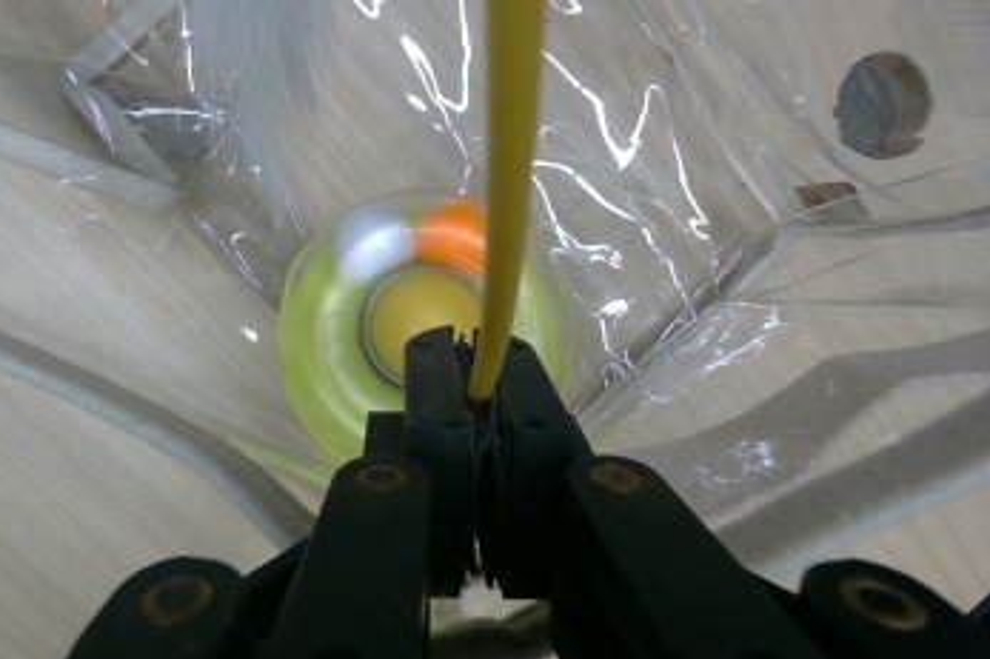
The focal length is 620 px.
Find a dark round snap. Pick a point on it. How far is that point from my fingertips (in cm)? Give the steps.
Where the fingertips would meet: pixel (458, 378), depth ≈ 11.2 cm
Dark round snap: pixel (880, 106), depth ≈ 28.0 cm
Ahead = object depth - fingertip depth = 28.0 - 11.2 = 16.8 cm
Right of the fingertips ≈ 20.5 cm
Down from the fingertips ≈ -11.3 cm
Distance = √(ahead² + right² + down²) = √(16.8² + 20.5² + (-11.3)²) = 28.8 cm
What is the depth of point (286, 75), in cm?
23.7
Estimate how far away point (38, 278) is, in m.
0.235
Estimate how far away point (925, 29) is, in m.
0.279
